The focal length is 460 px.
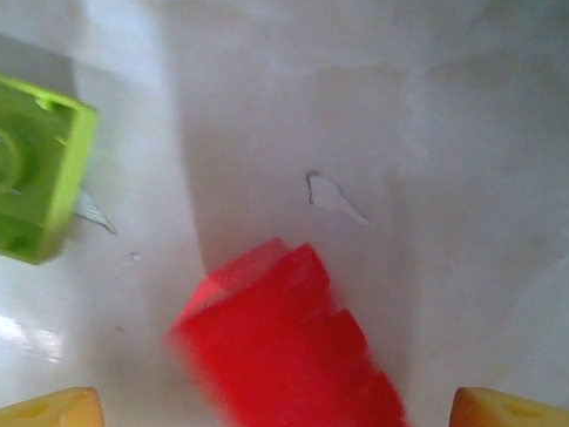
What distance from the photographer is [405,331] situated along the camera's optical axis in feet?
0.345

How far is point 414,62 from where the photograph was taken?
0.328 feet

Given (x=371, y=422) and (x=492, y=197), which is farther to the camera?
(x=492, y=197)

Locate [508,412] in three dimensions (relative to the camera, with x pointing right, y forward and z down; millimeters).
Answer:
(38, 77, 34)

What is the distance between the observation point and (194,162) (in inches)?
3.88

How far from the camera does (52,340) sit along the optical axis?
0.327 feet

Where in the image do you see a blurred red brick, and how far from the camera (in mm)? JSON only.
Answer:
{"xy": [304, 402], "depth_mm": 72}

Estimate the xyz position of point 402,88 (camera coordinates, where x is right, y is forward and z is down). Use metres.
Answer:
(0.025, 0.100, -0.027)

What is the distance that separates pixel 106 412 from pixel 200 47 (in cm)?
8.3

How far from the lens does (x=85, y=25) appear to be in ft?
0.311

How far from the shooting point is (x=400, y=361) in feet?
0.347

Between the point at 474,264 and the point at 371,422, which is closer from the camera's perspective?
the point at 371,422

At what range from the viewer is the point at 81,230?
0.098 meters

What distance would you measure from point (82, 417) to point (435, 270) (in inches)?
3.10

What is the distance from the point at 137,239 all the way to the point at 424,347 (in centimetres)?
6.9

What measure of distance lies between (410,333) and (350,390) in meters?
0.037

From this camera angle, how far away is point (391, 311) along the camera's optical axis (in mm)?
105
